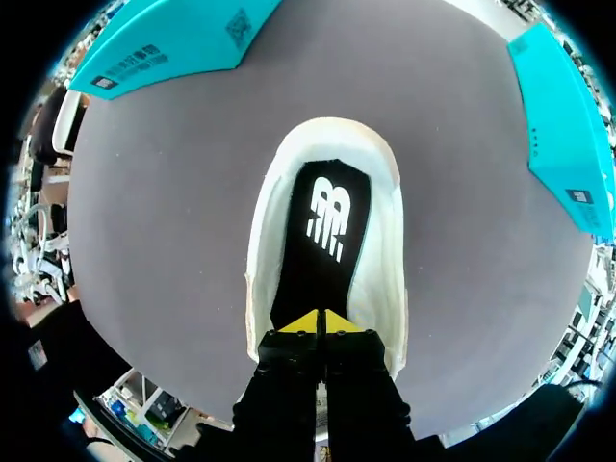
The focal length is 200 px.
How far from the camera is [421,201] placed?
181 mm

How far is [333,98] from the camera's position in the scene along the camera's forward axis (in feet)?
0.546

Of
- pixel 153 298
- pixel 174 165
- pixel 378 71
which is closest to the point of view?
pixel 378 71

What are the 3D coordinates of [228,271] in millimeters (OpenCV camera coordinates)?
(-101, 38, 200)

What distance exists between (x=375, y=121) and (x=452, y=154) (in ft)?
0.297

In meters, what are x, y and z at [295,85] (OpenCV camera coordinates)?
(-0.027, -0.155, 0.164)

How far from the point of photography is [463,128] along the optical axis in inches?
6.47

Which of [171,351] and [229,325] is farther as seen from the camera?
[171,351]

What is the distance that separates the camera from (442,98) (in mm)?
159

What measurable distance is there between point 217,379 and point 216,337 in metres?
0.107

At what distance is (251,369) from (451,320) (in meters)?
0.274

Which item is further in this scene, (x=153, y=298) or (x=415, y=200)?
(x=153, y=298)

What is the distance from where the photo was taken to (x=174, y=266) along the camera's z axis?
0.202 metres

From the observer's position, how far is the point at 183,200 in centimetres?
18.8

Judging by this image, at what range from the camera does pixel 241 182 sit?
183 mm

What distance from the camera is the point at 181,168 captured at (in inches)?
7.15

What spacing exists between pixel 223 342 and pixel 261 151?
0.236m

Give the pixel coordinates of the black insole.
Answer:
[324,254]
